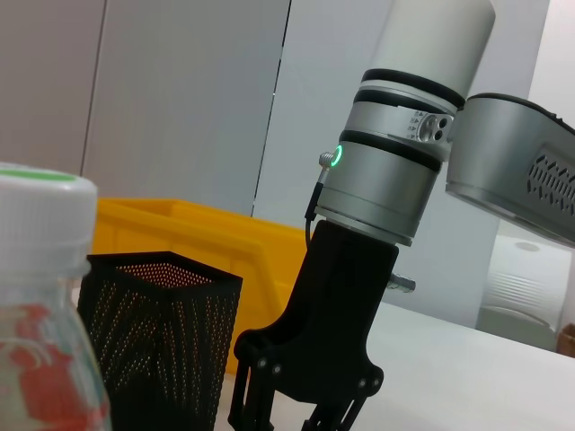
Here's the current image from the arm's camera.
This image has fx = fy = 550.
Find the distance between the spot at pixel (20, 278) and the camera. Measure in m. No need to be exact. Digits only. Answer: 0.10
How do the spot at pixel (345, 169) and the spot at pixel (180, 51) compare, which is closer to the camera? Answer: spot at pixel (345, 169)
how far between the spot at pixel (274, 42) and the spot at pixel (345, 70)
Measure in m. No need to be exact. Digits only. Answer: 0.12
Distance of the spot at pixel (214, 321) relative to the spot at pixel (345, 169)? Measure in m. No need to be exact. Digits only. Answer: 0.13
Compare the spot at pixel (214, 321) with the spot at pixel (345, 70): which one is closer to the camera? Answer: spot at pixel (214, 321)
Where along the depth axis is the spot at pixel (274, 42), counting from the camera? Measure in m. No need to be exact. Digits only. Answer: 0.90
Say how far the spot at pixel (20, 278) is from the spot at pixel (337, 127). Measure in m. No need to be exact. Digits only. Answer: 0.83
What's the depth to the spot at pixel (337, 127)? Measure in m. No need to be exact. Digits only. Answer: 0.91
